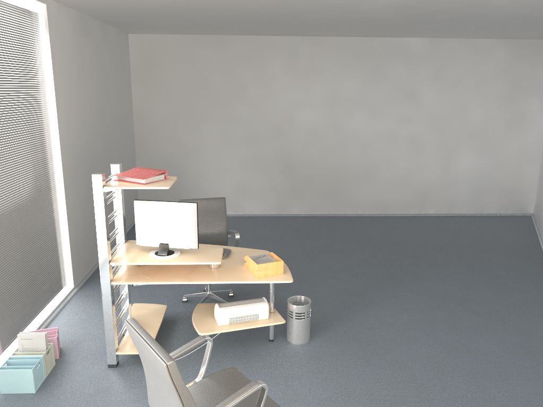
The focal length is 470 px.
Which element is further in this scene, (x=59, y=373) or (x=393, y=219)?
(x=393, y=219)

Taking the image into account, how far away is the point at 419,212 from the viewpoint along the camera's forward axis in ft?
27.4

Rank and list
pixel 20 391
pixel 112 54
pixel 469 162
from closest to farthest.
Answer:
1. pixel 20 391
2. pixel 112 54
3. pixel 469 162

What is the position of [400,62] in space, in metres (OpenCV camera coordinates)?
(2.12, -2.31, 7.72)

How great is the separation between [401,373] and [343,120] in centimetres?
501

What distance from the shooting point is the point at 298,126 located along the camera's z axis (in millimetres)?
7899

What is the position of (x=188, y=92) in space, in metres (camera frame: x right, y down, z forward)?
(-1.36, -1.82, 7.69)

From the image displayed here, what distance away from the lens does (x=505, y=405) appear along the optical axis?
132 inches

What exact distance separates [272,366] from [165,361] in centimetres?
194

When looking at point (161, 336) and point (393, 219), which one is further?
point (393, 219)

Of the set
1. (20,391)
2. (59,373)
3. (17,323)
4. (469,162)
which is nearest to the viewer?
(20,391)

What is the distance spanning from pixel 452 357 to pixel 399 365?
1.63ft

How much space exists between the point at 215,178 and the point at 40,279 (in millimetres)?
3968

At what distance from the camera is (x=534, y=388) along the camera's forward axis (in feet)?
11.6

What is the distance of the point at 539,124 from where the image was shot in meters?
8.07

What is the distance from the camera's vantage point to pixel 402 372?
3.72m

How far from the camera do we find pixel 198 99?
25.3 ft

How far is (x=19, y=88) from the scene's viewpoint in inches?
160

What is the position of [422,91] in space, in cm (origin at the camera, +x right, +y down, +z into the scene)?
(252, -186, 785)

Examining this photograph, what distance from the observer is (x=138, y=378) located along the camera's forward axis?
361cm

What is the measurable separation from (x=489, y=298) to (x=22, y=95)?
5.03 m

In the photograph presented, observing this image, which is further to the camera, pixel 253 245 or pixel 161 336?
pixel 253 245

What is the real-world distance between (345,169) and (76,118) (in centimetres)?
451
